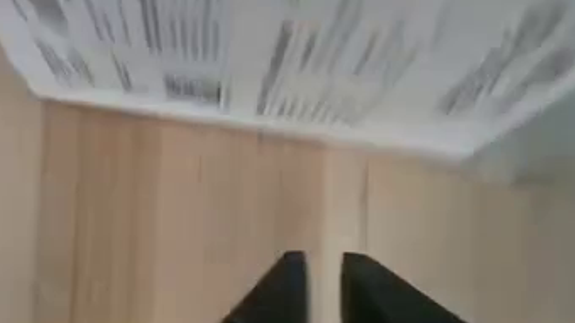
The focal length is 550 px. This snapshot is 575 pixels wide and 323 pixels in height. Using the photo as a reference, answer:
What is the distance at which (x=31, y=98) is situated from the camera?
0.469ft

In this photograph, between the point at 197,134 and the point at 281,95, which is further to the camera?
the point at 197,134

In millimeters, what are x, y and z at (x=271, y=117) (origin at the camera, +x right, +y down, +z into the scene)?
(-4, -11, 140)

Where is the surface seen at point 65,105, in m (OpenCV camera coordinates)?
(-0.058, -0.015, 0.144)

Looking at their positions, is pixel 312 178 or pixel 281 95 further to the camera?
pixel 312 178

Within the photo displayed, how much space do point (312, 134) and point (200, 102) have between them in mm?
32

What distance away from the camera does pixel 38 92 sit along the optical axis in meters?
0.14

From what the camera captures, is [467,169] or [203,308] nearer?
[203,308]

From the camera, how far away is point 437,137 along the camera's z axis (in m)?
0.14

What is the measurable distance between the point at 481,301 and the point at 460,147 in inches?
1.67

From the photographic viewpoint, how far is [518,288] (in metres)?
0.15

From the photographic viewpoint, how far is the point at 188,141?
0.482ft

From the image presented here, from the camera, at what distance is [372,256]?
14.7 centimetres

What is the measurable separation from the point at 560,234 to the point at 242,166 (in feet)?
0.30

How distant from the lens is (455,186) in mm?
156

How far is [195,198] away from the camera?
144 mm

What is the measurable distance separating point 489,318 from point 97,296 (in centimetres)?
10.4
